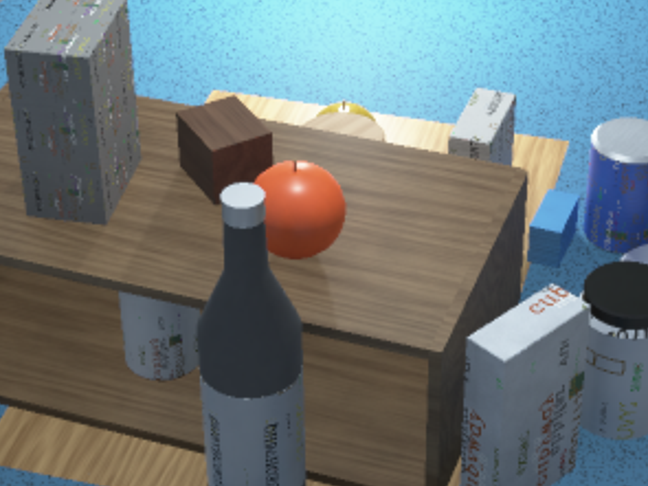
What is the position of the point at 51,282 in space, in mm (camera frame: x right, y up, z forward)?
(-247, -36, 1601)

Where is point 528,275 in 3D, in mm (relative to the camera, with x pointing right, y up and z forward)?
(188, -30, 1616)

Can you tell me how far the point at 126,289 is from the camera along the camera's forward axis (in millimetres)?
1354

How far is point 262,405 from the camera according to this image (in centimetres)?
126.5

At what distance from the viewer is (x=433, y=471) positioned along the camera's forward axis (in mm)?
1351

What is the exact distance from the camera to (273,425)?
1.28 metres

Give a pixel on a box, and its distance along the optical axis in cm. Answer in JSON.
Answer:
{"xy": [73, 106], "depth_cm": 134.7}

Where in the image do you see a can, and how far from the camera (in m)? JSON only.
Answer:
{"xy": [627, 185], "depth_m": 1.589}

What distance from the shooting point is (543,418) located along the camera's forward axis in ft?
4.39

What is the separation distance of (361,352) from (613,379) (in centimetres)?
23.3

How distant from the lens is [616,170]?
5.195ft

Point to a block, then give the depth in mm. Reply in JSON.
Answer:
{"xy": [222, 146], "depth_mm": 1403}

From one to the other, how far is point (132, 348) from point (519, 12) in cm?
75.1

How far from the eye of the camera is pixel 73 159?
54.23 inches

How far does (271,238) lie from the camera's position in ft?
4.38
